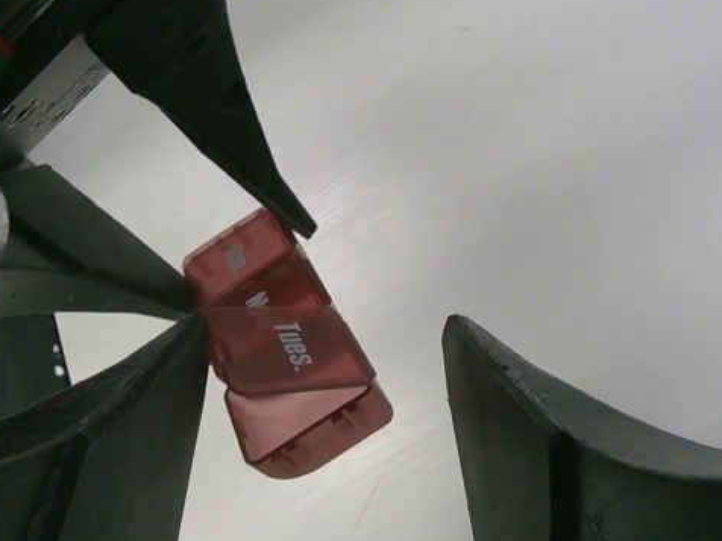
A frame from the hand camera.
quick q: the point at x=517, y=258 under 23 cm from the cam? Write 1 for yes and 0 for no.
0

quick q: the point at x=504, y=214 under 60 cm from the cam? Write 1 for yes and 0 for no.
1

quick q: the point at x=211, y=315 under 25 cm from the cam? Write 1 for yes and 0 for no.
1

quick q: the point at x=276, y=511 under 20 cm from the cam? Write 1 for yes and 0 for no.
0

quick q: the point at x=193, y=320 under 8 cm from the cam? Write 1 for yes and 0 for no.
0

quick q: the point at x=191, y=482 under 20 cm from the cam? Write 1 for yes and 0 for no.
0

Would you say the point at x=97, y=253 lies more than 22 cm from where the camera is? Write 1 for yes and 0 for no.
0

